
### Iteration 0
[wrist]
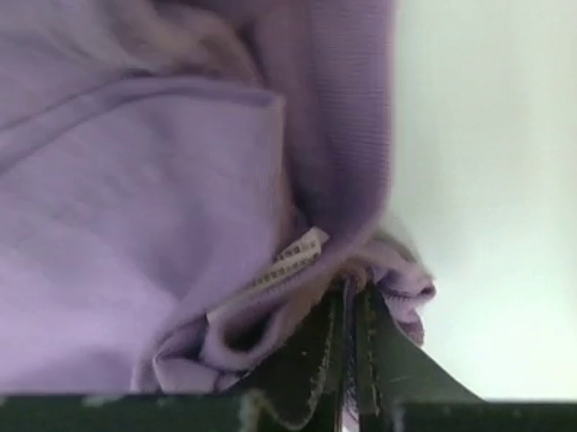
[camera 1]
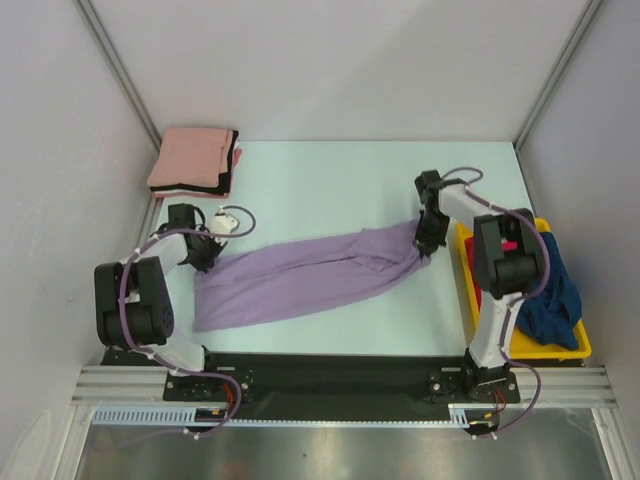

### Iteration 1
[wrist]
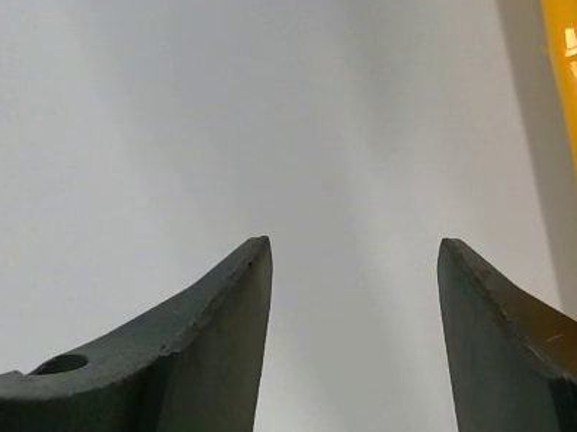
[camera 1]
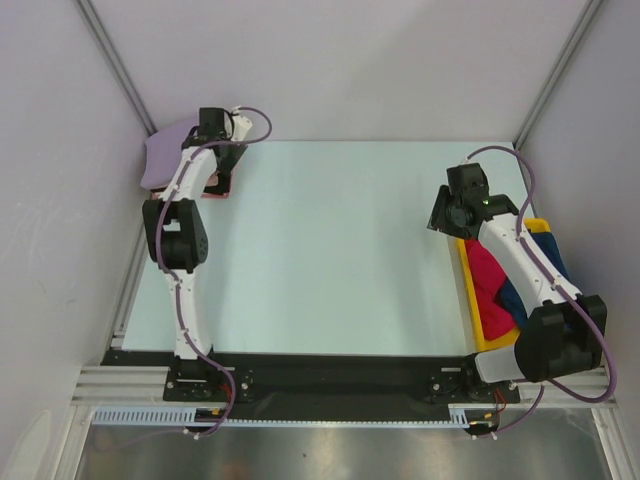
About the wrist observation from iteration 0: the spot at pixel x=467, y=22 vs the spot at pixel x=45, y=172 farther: The spot at pixel x=45, y=172
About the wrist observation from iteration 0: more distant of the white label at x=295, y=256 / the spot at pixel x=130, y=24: The white label at x=295, y=256
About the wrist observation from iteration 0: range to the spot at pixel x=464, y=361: 7.3 inches
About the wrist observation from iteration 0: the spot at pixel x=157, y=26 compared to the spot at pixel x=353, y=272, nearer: The spot at pixel x=157, y=26
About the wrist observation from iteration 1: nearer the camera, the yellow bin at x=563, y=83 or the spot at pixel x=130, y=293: The yellow bin at x=563, y=83
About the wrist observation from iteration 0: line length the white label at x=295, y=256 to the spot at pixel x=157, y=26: 2.4 inches
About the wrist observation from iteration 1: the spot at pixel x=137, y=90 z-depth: 11.6 inches
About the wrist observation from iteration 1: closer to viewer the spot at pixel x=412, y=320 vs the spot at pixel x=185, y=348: The spot at pixel x=185, y=348
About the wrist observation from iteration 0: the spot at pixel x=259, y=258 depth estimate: 5.6 inches
